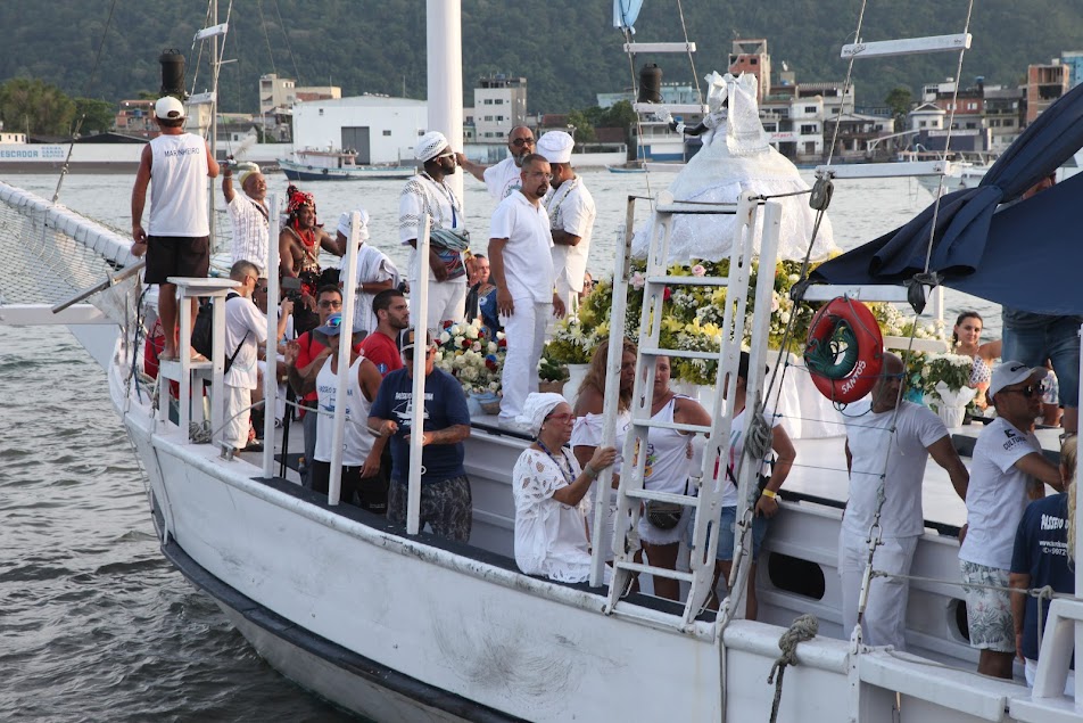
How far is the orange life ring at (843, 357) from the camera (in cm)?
921.9
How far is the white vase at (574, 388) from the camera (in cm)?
1462.5
